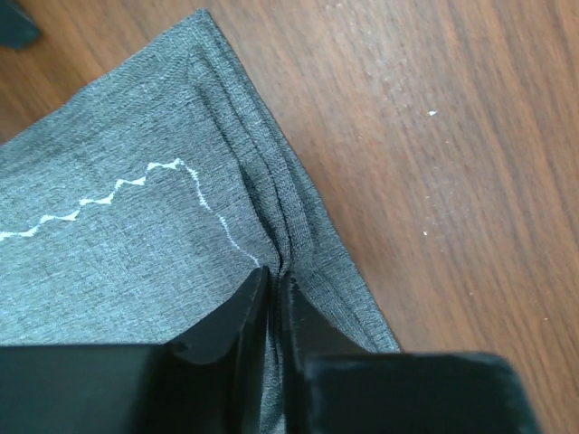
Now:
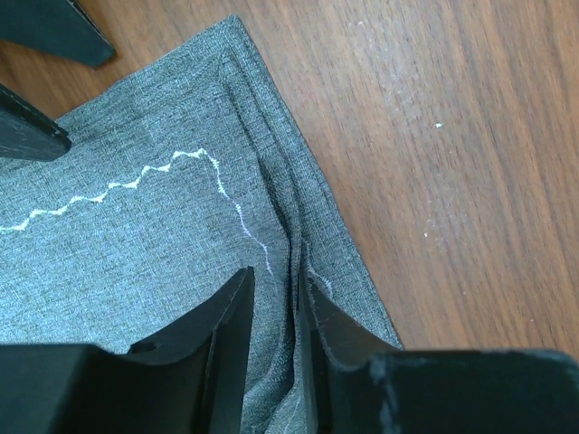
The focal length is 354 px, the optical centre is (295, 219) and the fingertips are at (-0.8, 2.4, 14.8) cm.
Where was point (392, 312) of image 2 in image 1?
[393, 318]
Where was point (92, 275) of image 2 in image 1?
[72, 298]
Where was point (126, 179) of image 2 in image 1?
[98, 195]
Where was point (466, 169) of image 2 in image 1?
[465, 159]
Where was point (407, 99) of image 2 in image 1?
[396, 87]
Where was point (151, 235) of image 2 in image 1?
[131, 253]
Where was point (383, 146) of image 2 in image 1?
[372, 140]
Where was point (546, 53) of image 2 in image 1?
[548, 25]
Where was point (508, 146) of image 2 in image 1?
[511, 131]
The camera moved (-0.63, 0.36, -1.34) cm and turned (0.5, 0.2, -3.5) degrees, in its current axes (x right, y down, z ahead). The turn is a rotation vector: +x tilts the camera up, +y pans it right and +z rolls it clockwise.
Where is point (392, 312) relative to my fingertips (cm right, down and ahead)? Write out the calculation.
Same point in image 1: (393, 318)
Lens distortion: small
Without the rotation = (393, 318) rotated by (-0.5, -0.2, 3.5) degrees = (386, 327)
Disparity in y = 327 − 312 = 15 px
Pixels from centre = 327 − 219 = 108 px
Depth = (focal length × move down − pixels from centre × move ahead) ÷ disparity = (354 × 0.36 − 108 × (-1.34)) ÷ 15 = (127.44 − (-144.72)) ÷ 15 = 272.16 ÷ 15 = 18.1 cm
Right of the camera = (x − centre x) × depth ÷ focal length = (392 − 295) × 18.1 ÷ 354 = 5.0 cm
Down from the camera = (y − centre y) × depth ÷ focal length = (312 − 219) × 18.1 ÷ 354 = 4.8 cm
From the fingertips = (right, down, depth) − fingertips = (5.0, 4.8, 18.1) − (-0.8, 2.4, 14.8) = (5.8, 2.4, 3.3) cm
Between the fingers? no
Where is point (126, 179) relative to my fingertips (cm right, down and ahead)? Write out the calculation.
Same point in image 1: (98, 195)
Lens distortion: small
Without the rotation = (98, 195) rotated by (-0.5, -0.2, 3.5) degrees = (98, 186)
Disparity in x = 98 − 126 = -28 px
Pixels from centre = 98 − 295 = -197 px
Depth = (focal length × move right − pixels from centre × move ahead) ÷ disparity = (354 × (-0.63) − (-197) × (-1.34)) ÷ (-28) = (-223.02 − 263.98) ÷ (-28) = -487 ÷ (-28) = 17.4 cm
Right of the camera = (x − centre x) × depth ÷ focal length = (126 − 295) × 17.4 ÷ 354 = -8.3 cm
Down from the camera = (y − centre y) × depth ÷ focal length = (179 − 219) × 17.4 ÷ 354 = -2.0 cm
From the fingertips = (right, down, depth) − fingertips = (-8.3, -2.0, 17.4) − (-0.8, 2.4, 14.8) = (-7.5, -4.4, 2.6) cm
Between the fingers? no
